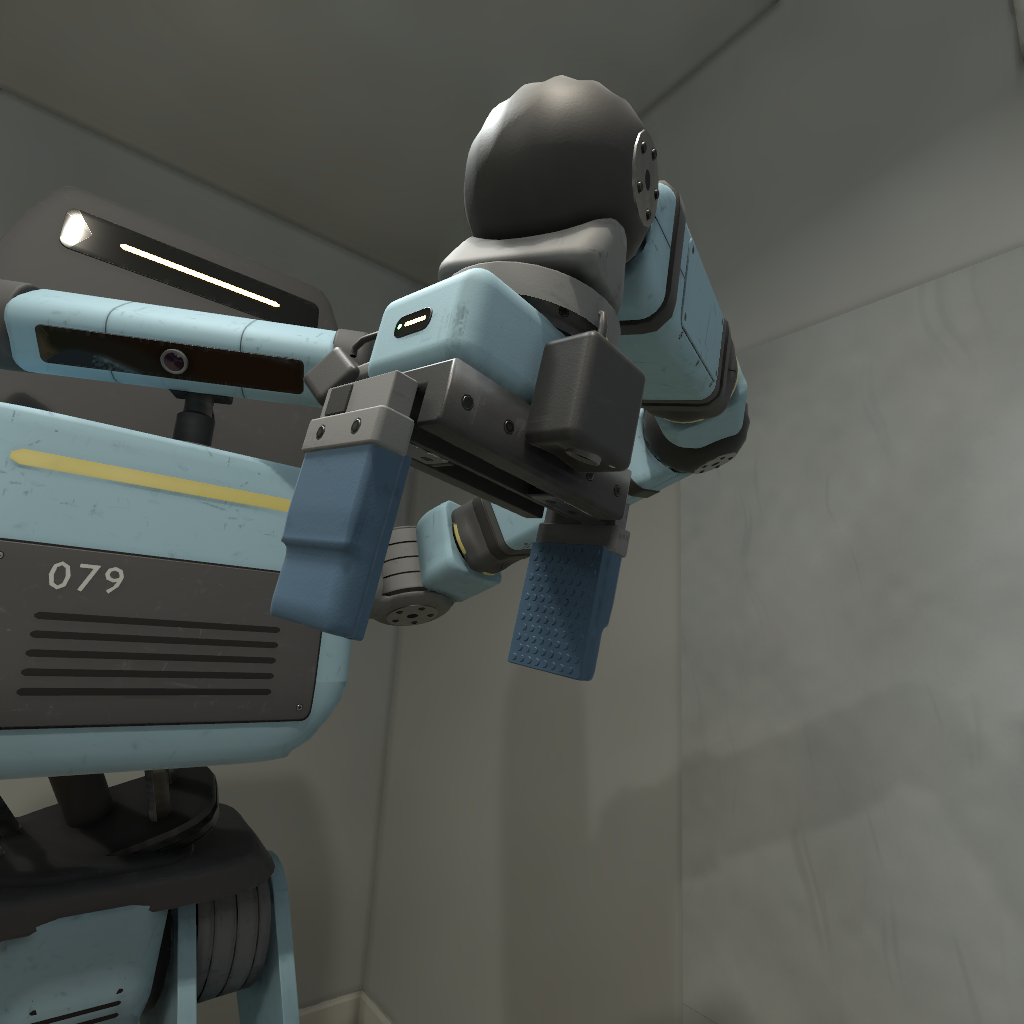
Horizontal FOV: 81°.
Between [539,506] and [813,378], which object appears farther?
[813,378]

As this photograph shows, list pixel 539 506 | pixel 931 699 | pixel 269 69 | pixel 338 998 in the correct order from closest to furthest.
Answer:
pixel 539 506 < pixel 931 699 < pixel 269 69 < pixel 338 998

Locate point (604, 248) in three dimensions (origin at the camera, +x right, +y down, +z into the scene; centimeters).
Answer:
(3.1, -8.9, 20.2)

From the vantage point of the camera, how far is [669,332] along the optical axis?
0.983 ft

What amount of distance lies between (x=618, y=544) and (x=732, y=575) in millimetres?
1008

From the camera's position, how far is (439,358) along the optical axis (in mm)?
176

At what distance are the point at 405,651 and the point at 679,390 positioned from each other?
1.889m

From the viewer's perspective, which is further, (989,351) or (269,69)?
(269,69)

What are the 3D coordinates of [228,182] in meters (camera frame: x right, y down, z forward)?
(-0.941, -1.094, 1.975)

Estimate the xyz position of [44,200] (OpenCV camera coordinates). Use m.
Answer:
(-0.568, -0.378, 0.723)

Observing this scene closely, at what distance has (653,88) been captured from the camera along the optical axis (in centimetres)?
156.0

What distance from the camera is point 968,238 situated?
94.9 centimetres

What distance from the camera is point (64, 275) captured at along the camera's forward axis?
2.328ft

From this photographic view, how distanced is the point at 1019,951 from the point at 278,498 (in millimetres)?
1060

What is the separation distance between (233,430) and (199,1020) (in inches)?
71.94

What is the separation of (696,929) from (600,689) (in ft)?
1.562

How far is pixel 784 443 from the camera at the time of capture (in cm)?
112.4

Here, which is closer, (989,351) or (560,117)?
(560,117)

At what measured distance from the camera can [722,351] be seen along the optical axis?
1.373ft

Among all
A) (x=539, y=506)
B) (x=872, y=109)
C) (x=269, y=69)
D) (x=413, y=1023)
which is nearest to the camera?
(x=539, y=506)

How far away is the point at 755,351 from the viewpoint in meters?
1.210

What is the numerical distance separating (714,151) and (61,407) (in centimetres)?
143.2

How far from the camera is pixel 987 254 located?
3.033ft
